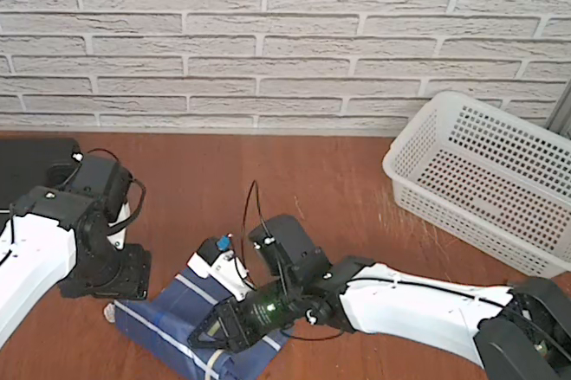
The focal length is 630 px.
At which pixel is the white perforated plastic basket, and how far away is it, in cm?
(535, 202), 112.0 cm
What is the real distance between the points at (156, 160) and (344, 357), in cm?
50.6
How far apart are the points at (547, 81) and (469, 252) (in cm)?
37.9
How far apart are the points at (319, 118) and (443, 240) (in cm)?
34.4
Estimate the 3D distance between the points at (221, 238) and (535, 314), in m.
0.391
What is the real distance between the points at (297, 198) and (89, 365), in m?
0.462
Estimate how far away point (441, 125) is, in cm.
117.8
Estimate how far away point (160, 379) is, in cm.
91.5
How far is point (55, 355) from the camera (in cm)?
94.2
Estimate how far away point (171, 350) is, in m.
0.860
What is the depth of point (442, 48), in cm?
112.3
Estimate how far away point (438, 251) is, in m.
1.060
